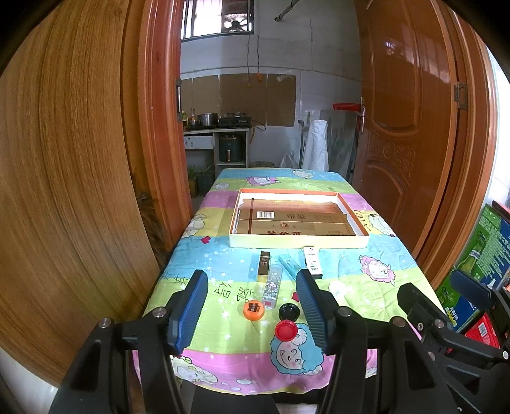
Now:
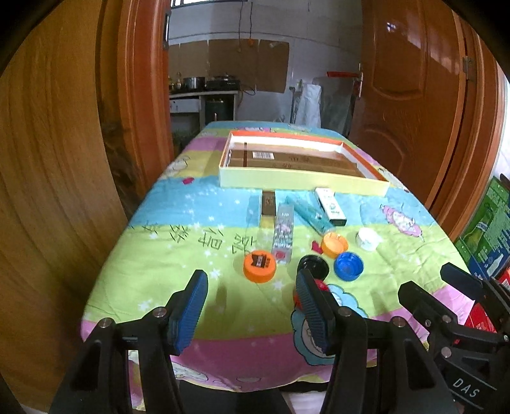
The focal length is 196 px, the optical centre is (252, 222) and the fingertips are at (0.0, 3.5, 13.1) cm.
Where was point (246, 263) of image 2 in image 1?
[244, 308]
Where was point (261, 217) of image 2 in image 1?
[257, 275]
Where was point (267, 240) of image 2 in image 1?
[261, 292]
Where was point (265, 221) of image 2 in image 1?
[261, 277]
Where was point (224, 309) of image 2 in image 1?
[230, 336]
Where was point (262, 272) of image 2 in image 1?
[254, 314]
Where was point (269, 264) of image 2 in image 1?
[259, 309]
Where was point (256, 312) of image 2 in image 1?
[249, 338]
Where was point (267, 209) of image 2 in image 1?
[262, 269]
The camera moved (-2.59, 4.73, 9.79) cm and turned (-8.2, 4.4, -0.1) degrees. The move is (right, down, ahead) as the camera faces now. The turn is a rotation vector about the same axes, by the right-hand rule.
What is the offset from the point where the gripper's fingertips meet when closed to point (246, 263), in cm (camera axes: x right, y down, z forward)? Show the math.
In image 1: (244, 308)
Lens distortion: small
Without the rotation = (244, 308) rotated by (8.2, -4.4, 0.1) degrees = (229, 277)
Shift in x = 229 - 246 = -17 px
Pixels from centre = 229 - 252 = -23 px
Depth = (focal length * move right - pixels from centre * move ahead) / shift = (196 * (-2.59) - (-23) * 9.79) / (-17) = (-507.64 - (-225.17)) / (-17) = -282.47 / (-17) = 16.6 cm
Right of the camera = (x - centre x) * depth / focal length = (246 - 252) * 16.6 / 196 = -0.5 cm
Down from the camera = (y - centre y) * depth / focal length = (263 - 222) * 16.6 / 196 = 3.5 cm
From the fingertips = (right, down, depth) - fingertips = (-0.5, 3.5, 16.6) - (0.0, 3.5, 13.1) = (-0.5, 0.0, 3.5) cm
If I closed now, would that point be between the fingertips? no
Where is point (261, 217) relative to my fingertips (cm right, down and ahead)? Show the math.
In image 1: (257, 275)
Lens distortion: too large to triangulate
Depth: about 22.1 cm
Right of the camera = (x - centre x) * depth / focal length = (261 - 252) * 22.1 / 196 = 1.0 cm
Down from the camera = (y - centre y) * depth / focal length = (217 - 222) * 22.1 / 196 = -0.6 cm
From the fingertips = (right, down, depth) - fingertips = (1.0, -0.6, 22.1) - (0.0, 3.5, 13.1) = (1.0, -4.1, 9.0) cm
If I closed now, would that point be between the fingertips? no
